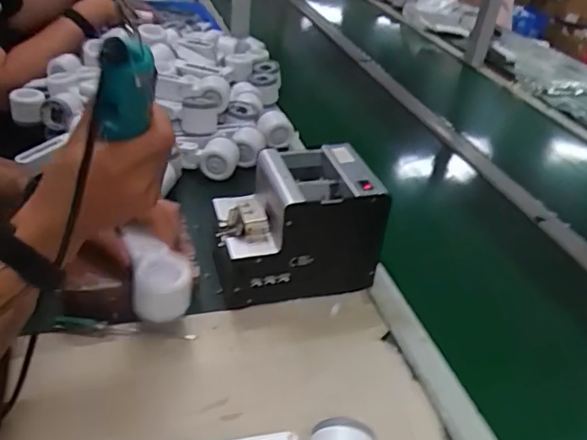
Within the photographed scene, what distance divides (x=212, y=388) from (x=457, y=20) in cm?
155.4

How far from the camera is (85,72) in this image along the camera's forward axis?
947 millimetres

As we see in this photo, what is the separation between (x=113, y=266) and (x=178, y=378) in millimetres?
145

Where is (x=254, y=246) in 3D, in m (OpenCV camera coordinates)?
(-0.043, 0.029, 0.590)

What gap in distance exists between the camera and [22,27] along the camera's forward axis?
1.146 m

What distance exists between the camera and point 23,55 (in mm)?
991

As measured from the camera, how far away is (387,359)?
0.577m

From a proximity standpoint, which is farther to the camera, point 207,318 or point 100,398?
point 207,318

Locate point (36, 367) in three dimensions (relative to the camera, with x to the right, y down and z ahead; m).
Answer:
(-0.250, 0.144, 0.520)

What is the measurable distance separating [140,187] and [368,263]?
1.019ft

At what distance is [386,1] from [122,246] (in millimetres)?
1630

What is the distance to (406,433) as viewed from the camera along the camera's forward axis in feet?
1.655

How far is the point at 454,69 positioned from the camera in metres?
1.930

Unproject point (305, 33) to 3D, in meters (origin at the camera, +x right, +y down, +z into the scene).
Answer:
(0.044, -0.673, 1.920)

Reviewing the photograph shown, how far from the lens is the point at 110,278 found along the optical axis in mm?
584

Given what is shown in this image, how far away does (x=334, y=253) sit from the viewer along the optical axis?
0.611 meters

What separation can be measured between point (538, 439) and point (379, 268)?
1273 millimetres

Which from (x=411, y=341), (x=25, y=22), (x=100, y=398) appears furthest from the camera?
(x=25, y=22)

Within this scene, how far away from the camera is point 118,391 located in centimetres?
51.0

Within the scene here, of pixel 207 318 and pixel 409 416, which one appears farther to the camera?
pixel 207 318

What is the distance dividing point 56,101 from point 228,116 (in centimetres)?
27.7

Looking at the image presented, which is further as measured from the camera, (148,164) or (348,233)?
(348,233)

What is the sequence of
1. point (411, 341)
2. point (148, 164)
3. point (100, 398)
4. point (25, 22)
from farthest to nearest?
point (25, 22), point (411, 341), point (100, 398), point (148, 164)
